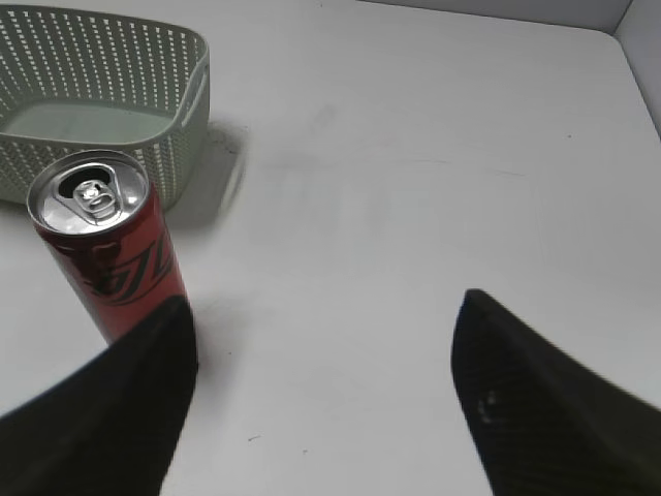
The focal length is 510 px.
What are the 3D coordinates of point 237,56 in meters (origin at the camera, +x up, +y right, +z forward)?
(0.185, -0.102, 0.544)

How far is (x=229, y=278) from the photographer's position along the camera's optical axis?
1.195 ft

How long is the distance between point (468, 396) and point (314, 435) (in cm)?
20.7

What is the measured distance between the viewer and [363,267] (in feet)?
1.23

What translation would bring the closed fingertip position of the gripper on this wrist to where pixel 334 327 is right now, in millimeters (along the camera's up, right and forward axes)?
(-41, 2, 221)

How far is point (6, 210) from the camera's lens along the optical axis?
395mm

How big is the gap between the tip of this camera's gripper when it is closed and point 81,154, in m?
0.17

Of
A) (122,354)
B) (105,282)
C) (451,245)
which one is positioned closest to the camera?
(122,354)

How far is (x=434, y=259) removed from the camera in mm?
382

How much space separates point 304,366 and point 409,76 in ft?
1.11

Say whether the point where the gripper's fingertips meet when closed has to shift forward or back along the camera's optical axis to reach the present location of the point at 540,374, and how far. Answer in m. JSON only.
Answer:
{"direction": "back", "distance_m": 0.037}

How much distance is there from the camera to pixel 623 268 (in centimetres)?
38.4

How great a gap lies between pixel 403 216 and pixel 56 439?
357 millimetres

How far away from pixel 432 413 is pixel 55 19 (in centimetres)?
41.9

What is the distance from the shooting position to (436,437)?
0.982ft

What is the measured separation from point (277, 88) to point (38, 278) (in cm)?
27.7

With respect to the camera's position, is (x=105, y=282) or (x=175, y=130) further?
(x=175, y=130)

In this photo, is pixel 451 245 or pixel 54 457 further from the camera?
pixel 451 245

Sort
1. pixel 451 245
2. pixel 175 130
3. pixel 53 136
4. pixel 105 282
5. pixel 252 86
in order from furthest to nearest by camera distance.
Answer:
pixel 252 86 > pixel 53 136 > pixel 451 245 > pixel 175 130 > pixel 105 282

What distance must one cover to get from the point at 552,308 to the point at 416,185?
5.67 inches

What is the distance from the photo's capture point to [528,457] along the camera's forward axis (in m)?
0.09

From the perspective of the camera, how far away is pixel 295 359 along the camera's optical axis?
327 mm

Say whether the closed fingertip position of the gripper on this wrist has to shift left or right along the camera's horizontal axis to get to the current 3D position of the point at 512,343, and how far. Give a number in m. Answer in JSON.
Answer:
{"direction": "right", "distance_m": 0.034}

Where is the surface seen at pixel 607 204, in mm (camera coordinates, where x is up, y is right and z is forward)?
(21, 229, 426)

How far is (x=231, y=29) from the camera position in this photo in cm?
57.6

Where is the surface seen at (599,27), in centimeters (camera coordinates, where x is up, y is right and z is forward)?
(24.0, 31.7, 60.8)
